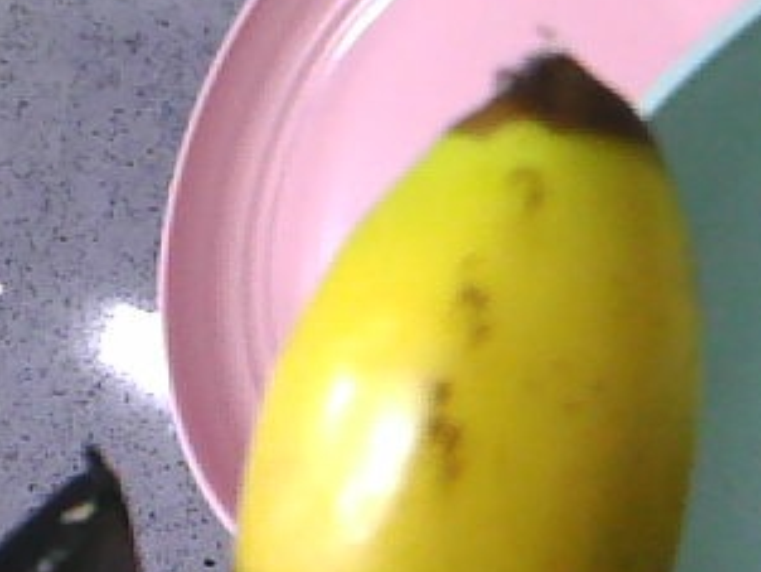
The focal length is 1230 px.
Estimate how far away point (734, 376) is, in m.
0.20
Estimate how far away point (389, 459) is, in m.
0.09
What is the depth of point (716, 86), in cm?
17.6
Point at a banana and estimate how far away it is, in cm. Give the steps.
Position in the image: (472, 449)
Endpoints: (257, 421), (673, 544)
Size in pixels = sqrt((673 - 257)^2 + (544 - 421)^2) = 434 px
Real size: about 3.4 cm
Distance = focal length * real size / size in pixels = 1230 * 3.4 / 434 = 9.6 cm
